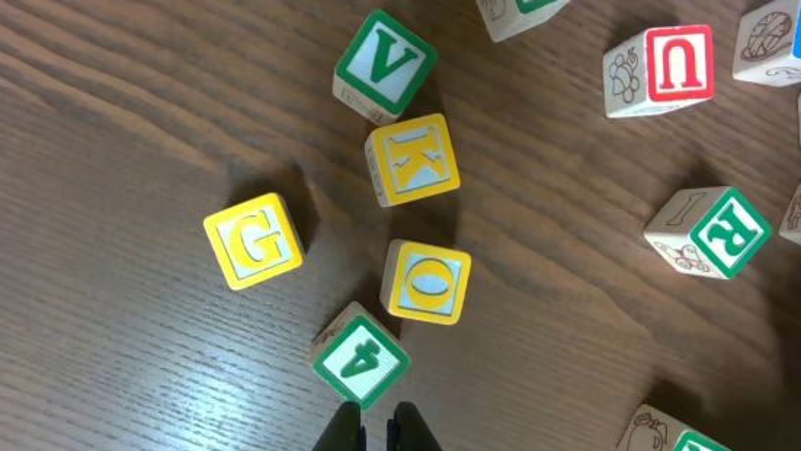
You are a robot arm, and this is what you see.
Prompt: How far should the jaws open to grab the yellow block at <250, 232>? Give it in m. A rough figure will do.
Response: 0.03 m

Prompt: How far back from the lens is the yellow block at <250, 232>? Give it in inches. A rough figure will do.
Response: 7 in

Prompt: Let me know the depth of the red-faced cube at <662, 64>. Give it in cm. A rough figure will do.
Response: 19 cm

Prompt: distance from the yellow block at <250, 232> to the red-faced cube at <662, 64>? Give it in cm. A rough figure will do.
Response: 18 cm

